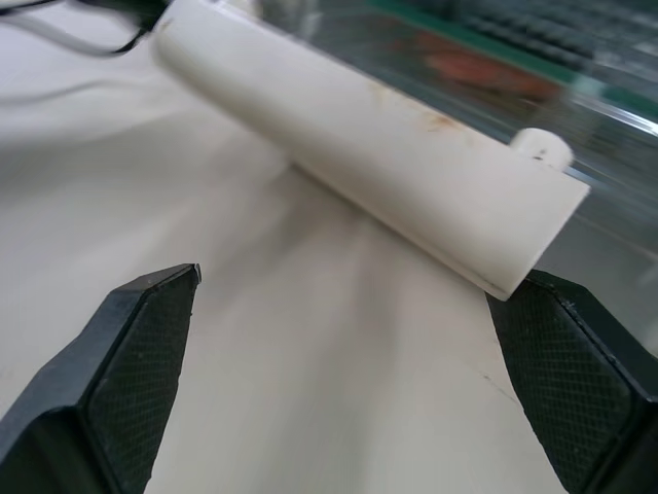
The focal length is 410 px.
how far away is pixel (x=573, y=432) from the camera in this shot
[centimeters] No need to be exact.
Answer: 7
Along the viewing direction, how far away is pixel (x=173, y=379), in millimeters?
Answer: 82
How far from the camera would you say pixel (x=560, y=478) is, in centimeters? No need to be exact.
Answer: 7
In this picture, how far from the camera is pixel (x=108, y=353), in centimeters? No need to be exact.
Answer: 6
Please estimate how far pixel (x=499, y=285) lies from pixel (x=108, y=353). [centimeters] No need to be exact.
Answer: 7
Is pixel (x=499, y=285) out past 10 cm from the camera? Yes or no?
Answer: no
